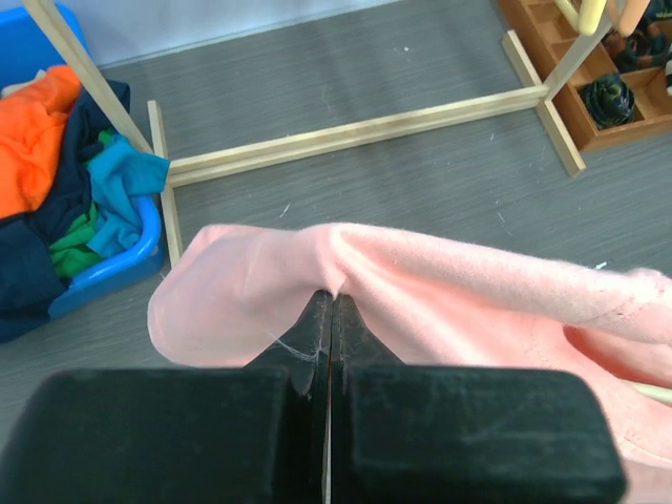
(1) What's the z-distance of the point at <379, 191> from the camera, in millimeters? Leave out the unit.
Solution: 600
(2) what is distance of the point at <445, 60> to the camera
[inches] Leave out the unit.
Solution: 27.0
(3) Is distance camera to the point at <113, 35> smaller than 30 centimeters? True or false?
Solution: False
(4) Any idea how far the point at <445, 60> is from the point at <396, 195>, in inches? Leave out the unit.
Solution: 10.8
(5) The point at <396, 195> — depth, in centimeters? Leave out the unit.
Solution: 59.9
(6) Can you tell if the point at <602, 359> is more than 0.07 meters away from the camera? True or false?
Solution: True
